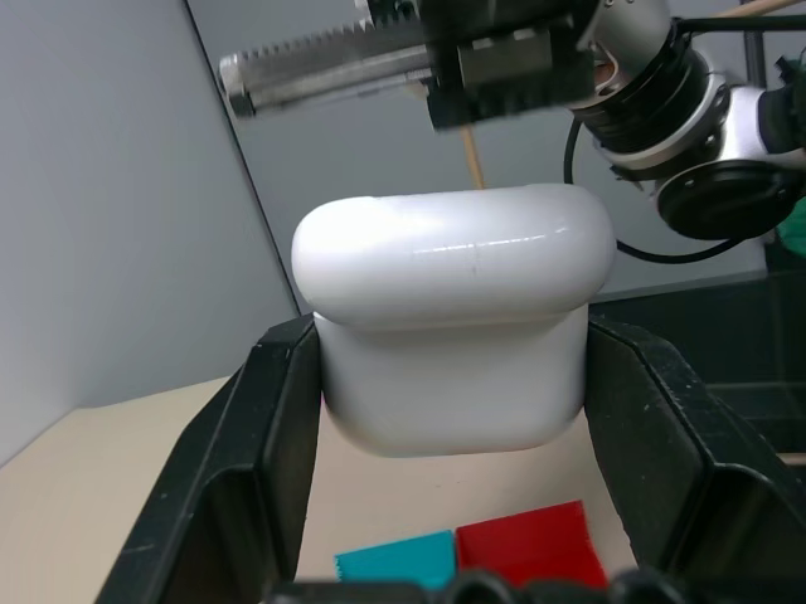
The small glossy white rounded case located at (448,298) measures 4.7 centimeters across.
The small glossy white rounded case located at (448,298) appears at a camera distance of 7.4 centimeters.
